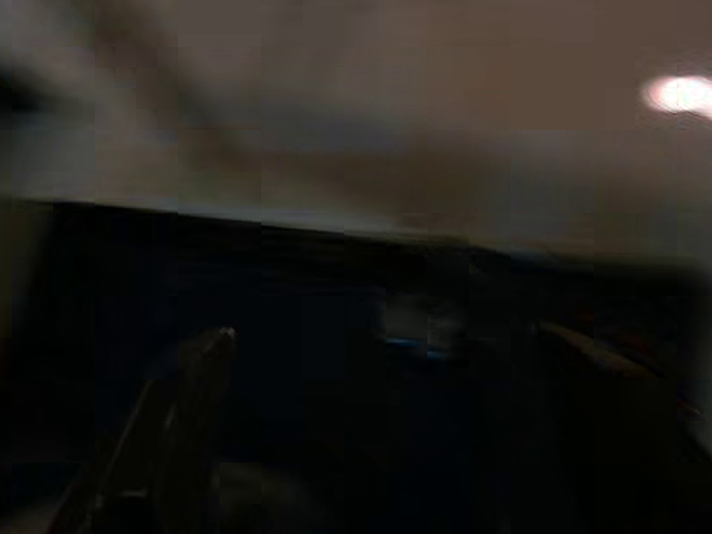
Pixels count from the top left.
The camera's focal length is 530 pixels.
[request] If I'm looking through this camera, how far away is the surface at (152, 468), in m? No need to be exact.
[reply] The surface at (152, 468) sits about 0.07 metres away.
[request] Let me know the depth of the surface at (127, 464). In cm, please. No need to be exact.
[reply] Somewhere near 7 centimetres.
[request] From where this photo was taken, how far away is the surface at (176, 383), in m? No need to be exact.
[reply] Somewhere near 0.08 metres.
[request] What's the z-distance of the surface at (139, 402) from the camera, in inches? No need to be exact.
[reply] The depth is 3 inches.
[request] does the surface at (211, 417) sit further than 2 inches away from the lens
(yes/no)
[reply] yes
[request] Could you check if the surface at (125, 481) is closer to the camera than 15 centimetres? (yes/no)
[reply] yes
